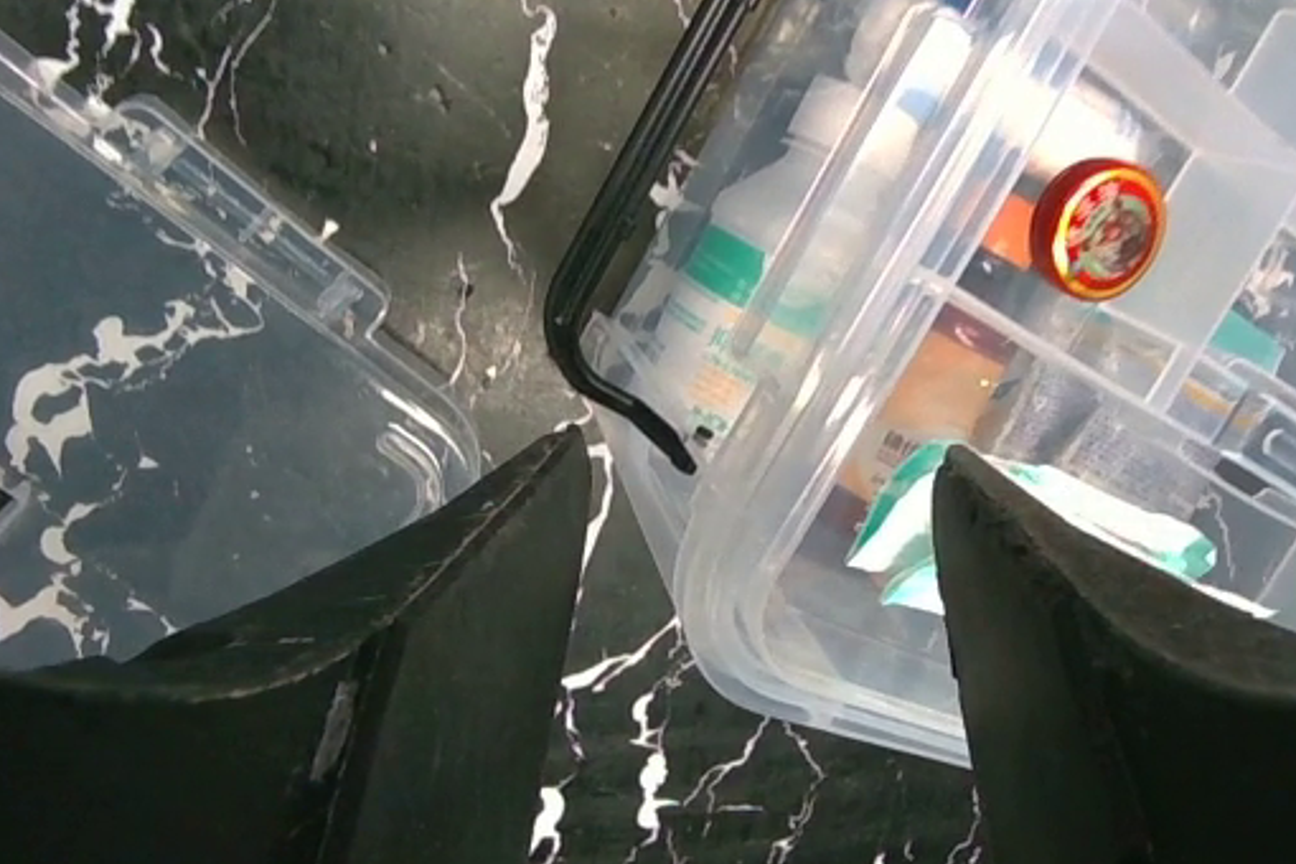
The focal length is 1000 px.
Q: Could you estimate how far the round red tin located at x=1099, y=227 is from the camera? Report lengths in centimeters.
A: 17.7 cm or so.
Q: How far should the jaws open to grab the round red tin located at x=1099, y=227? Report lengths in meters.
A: 0.025 m, roughly.
